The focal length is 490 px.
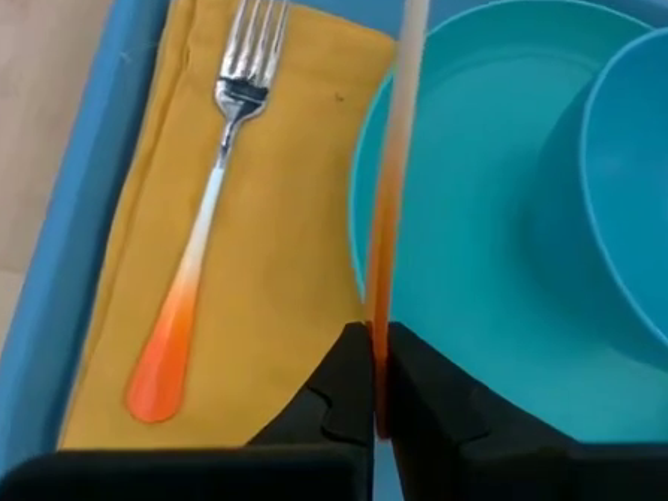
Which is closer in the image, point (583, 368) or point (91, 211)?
point (91, 211)

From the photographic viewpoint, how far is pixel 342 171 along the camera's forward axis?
231mm

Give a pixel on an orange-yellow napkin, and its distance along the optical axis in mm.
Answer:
(293,235), 218 mm

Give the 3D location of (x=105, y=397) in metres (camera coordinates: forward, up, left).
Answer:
(0.179, -0.055, 0.086)

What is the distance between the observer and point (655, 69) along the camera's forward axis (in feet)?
0.685

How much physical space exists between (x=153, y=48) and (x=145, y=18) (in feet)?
0.043

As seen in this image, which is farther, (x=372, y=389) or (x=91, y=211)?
(x=91, y=211)

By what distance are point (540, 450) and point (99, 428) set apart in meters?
0.176

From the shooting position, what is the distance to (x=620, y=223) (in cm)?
24.8

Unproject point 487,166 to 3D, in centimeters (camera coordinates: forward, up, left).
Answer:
(25.0, 4.3, -7.9)

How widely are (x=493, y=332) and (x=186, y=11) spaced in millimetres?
208

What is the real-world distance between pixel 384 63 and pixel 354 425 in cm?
21.9

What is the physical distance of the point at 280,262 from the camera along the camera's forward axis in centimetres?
21.3

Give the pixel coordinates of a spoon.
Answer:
(396, 160)

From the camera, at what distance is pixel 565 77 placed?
0.272 m

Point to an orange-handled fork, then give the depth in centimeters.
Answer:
[218,177], 21.4 centimeters

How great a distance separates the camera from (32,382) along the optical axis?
0.171 m

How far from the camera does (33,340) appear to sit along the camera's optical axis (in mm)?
173

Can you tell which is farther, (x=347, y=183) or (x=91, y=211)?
(x=347, y=183)

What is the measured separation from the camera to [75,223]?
18.9 cm
